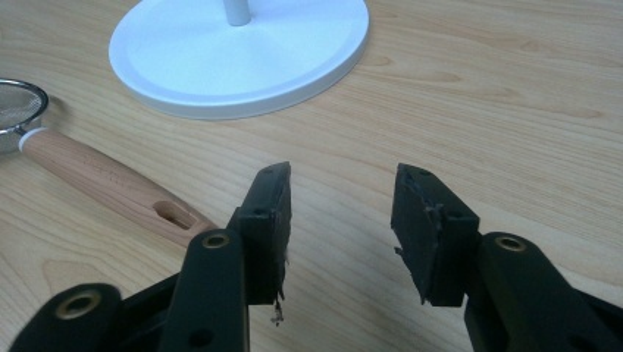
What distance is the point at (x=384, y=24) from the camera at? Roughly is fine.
27 centimetres from the camera.
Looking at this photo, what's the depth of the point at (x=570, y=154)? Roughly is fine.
Around 18 centimetres.
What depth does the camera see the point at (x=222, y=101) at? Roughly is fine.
Somewhere near 21 centimetres.
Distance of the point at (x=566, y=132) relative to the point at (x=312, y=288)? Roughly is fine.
About 18 centimetres.
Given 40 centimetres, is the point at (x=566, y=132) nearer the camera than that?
Yes
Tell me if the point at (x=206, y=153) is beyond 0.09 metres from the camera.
Yes
